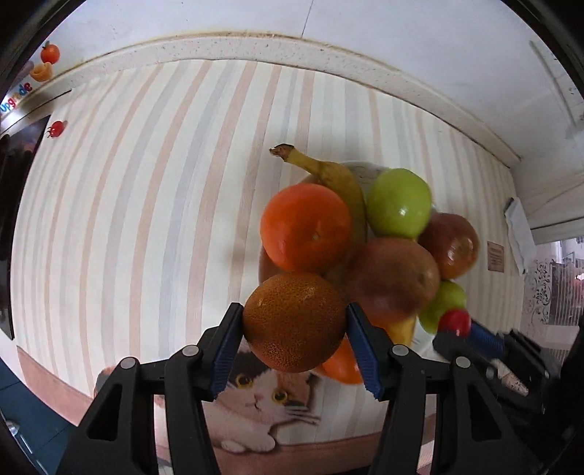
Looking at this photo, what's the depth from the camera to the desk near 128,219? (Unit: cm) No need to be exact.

18cm.

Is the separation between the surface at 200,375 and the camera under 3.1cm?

No.

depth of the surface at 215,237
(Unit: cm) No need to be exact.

20cm.

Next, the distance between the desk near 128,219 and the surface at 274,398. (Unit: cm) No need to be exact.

23cm.

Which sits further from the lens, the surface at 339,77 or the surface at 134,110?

The surface at 339,77.

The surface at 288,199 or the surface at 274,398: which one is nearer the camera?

The surface at 288,199.

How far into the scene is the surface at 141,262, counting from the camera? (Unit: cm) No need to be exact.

18cm.

